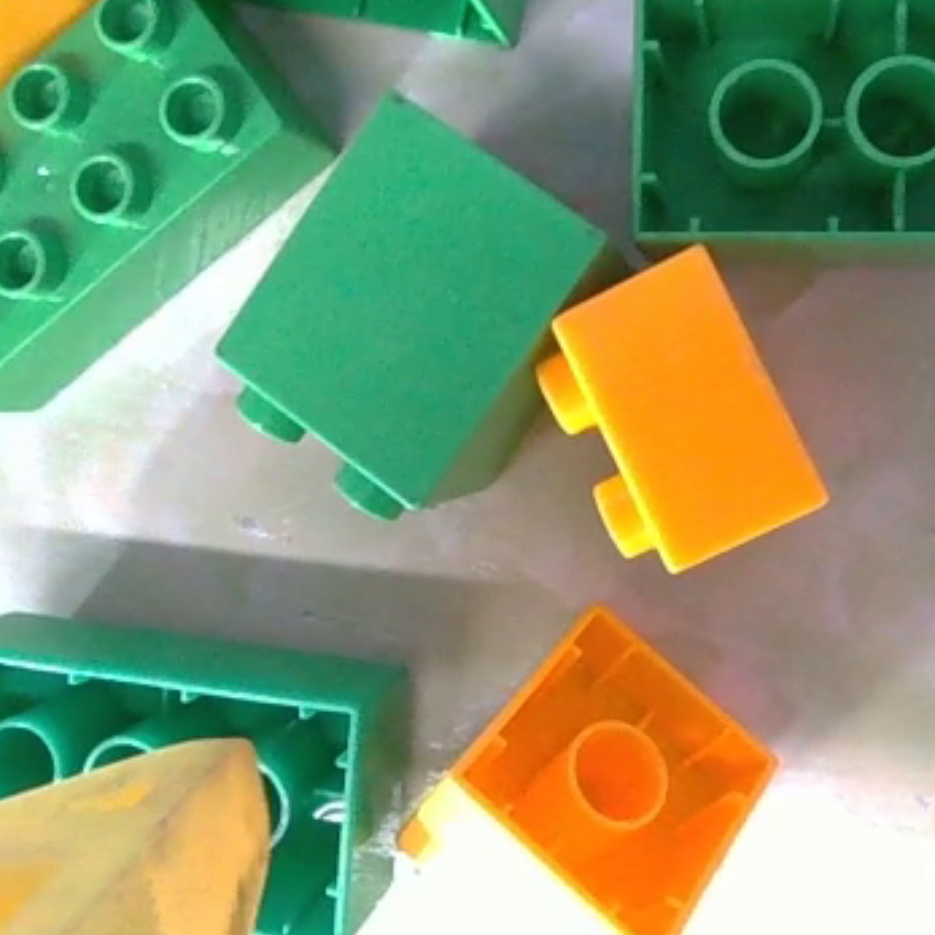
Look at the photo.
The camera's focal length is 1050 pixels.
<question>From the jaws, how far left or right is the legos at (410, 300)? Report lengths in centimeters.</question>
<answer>2.1 to the left</answer>
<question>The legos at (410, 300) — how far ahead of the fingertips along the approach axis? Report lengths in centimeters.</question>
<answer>4.4</answer>
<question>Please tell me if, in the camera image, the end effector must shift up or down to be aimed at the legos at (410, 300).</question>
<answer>up</answer>
